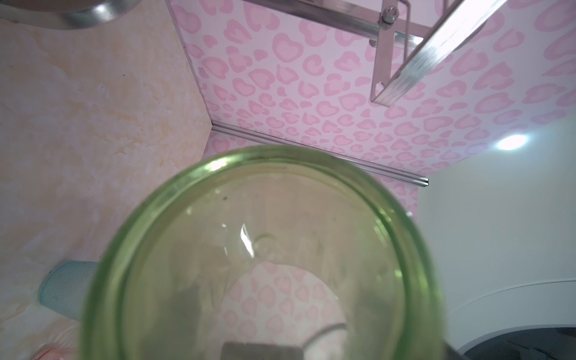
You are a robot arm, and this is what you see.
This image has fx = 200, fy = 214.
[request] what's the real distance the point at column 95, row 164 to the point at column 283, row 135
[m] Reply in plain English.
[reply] It comes to 0.607 meters.
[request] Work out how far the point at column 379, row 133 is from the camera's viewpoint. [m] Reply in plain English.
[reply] Close to 0.690 meters.
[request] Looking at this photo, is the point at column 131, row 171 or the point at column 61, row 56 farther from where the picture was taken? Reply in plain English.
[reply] The point at column 131, row 171, by depth.
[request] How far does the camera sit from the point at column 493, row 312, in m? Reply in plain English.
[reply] About 1.460 meters.
